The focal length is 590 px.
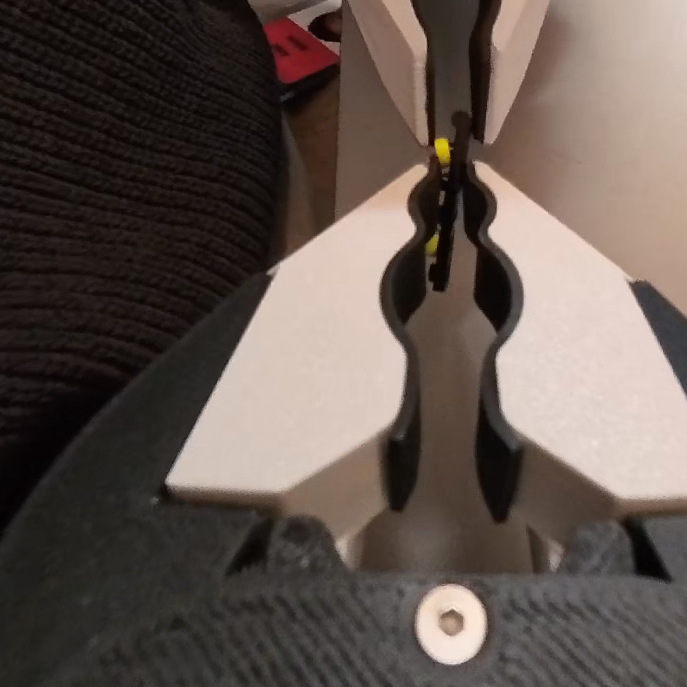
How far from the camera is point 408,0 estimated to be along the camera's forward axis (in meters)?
0.122

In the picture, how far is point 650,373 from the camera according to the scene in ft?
0.243

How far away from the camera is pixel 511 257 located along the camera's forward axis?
9.5 centimetres

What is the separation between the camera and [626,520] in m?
0.063

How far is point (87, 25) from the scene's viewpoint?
0.169m
